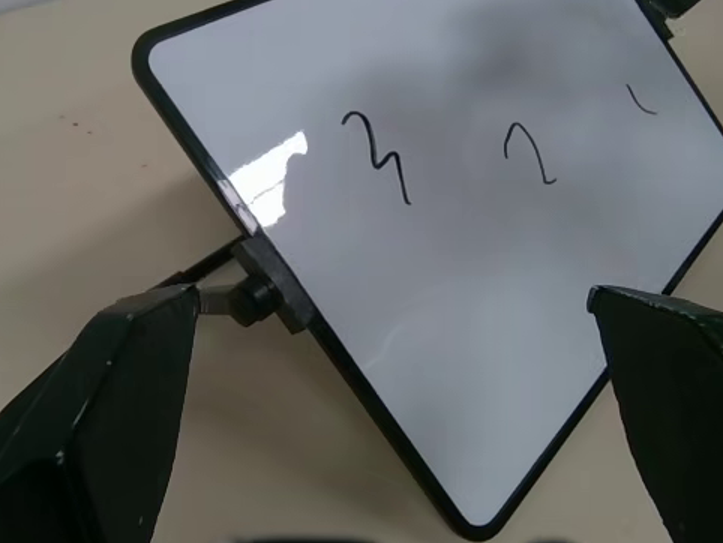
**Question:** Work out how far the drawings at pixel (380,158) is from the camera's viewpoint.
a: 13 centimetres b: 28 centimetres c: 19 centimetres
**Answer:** c

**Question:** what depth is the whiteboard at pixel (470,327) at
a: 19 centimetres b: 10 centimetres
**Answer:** a

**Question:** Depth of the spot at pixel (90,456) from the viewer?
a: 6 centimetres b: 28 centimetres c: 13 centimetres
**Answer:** a

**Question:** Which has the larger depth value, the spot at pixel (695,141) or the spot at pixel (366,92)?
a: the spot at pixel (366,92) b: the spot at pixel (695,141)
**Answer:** b

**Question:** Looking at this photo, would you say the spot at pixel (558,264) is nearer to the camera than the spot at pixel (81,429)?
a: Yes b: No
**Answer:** b

